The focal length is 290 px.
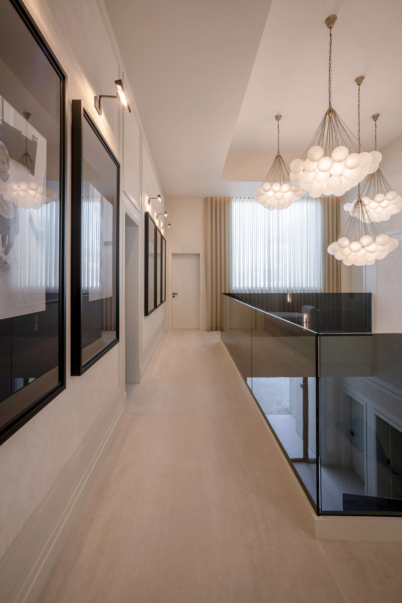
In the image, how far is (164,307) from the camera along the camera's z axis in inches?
278

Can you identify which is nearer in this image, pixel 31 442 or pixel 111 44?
pixel 31 442

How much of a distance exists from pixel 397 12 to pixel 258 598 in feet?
15.4

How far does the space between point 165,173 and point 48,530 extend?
18.8 ft

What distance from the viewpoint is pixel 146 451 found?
212cm

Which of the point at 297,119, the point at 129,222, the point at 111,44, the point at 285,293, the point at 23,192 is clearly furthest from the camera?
the point at 285,293

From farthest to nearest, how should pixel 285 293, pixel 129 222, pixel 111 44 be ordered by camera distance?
pixel 285 293 → pixel 129 222 → pixel 111 44

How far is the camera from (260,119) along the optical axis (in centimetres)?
462

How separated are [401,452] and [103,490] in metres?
1.64

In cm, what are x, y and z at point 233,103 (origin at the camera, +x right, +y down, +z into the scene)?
(40, -243, 353)

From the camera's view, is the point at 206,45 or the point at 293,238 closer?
the point at 206,45

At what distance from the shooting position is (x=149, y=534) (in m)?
1.41

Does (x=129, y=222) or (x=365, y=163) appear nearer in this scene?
(x=365, y=163)

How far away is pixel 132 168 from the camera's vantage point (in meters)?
3.13

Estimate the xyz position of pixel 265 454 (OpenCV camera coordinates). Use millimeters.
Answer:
(468, 1113, 2084)

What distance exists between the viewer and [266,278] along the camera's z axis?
24.3ft

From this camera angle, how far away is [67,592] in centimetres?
113

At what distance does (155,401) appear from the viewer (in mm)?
3002

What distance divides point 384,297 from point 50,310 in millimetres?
6401

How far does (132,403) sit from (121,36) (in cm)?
337

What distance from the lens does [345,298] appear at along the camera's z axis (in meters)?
6.50

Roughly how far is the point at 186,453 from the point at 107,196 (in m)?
1.94

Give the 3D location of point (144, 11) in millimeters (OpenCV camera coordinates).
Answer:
(-445, -2288, 2264)
